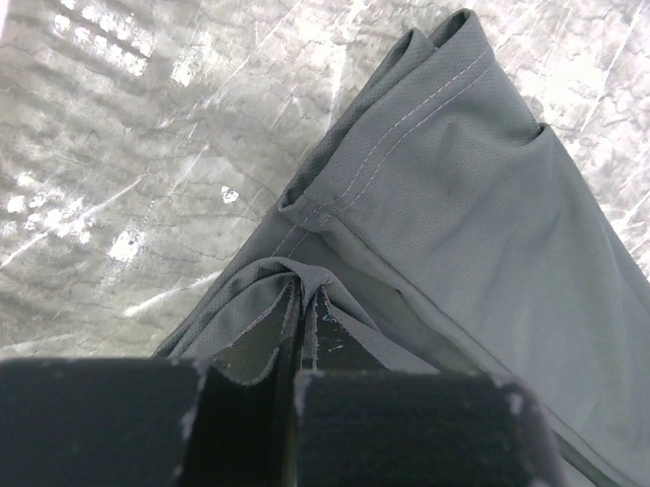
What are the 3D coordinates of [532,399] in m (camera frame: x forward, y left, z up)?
(0.032, -0.017, -0.012)

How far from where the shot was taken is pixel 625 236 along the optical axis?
229mm

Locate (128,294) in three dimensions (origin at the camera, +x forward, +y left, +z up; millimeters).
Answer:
(163, 80, -20)

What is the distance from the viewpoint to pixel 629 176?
21.5 cm

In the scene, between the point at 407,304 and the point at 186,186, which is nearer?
the point at 186,186

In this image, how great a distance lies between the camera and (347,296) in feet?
0.61

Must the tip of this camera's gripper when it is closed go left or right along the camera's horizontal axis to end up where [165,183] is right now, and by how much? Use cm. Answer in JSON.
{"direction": "left", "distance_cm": 5.5}

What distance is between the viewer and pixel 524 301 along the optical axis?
214 millimetres

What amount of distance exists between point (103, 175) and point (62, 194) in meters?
0.02

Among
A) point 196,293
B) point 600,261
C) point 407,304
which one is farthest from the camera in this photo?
point 600,261

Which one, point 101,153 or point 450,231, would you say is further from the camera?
point 450,231

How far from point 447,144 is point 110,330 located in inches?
6.32

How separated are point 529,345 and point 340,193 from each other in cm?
15.4

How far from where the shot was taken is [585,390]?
0.833ft

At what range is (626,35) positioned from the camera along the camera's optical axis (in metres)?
0.19

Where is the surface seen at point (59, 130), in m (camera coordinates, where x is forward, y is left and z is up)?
(0.138, 0.093, 0.041)

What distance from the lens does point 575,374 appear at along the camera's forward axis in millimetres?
247

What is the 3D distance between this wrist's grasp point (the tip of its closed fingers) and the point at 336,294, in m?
0.03

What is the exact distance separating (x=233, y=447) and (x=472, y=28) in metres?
0.16

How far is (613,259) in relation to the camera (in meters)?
0.21

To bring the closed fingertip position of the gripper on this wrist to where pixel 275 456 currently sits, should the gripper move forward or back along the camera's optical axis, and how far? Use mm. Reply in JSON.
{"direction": "back", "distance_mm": 82}

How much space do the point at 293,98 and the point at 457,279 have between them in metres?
0.11

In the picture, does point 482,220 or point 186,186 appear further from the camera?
point 482,220

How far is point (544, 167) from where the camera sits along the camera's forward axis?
17.9cm

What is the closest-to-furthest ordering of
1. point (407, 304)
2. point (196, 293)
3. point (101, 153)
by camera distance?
1. point (101, 153)
2. point (196, 293)
3. point (407, 304)

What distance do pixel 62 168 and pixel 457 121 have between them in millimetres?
153

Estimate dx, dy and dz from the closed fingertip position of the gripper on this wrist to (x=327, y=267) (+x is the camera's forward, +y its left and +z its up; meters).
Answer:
(0.030, -0.008, 0.008)
